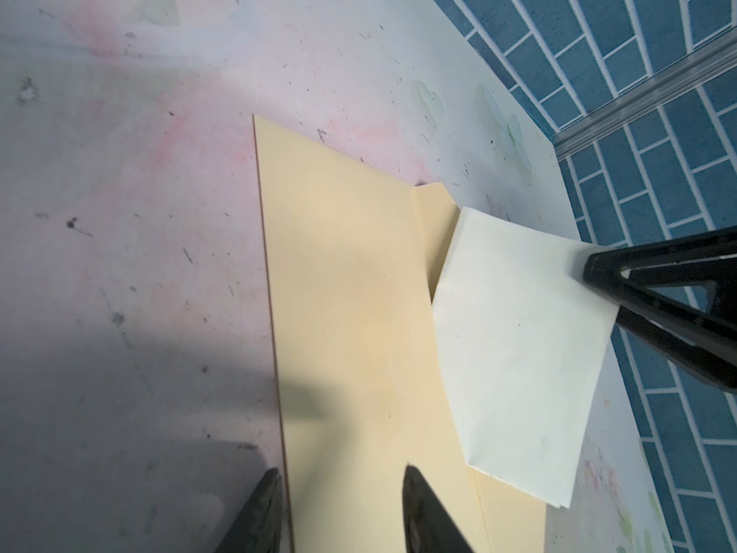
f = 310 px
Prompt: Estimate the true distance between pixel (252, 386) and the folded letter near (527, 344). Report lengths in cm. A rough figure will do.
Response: 14

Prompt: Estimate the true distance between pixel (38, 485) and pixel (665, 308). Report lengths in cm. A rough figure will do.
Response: 24

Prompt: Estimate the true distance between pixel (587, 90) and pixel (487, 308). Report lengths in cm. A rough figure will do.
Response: 54

